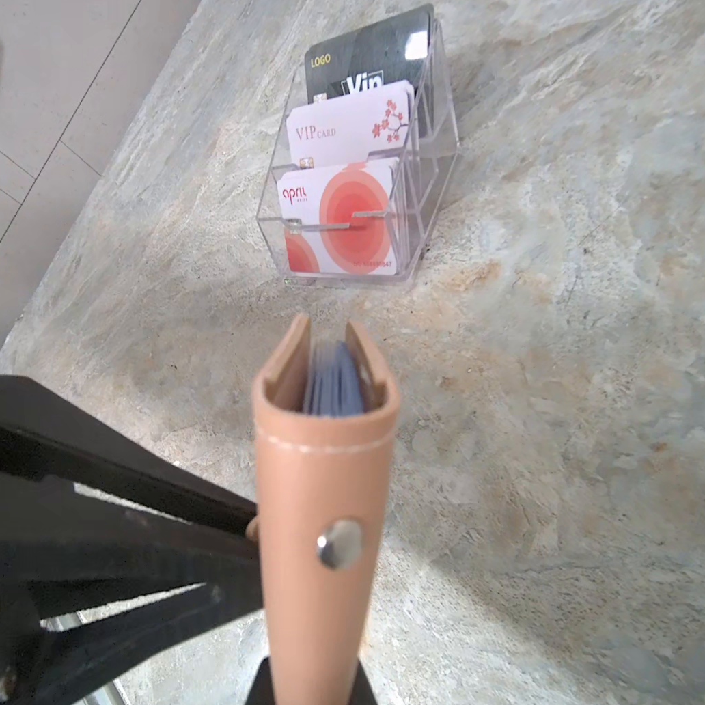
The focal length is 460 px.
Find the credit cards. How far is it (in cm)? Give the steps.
Location: (346, 130)
Endpoints: (345, 95), (361, 161)
Apparent size = √((361 - 345)² + (161 - 95)²) = 68 px
True size ≈ 3.9 cm
Depth = focal length · true size / apparent size = 460 · 3.9 / 68 = 26.4 cm
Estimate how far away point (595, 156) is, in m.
0.243
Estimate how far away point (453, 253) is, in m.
0.273
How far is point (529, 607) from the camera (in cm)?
19.4
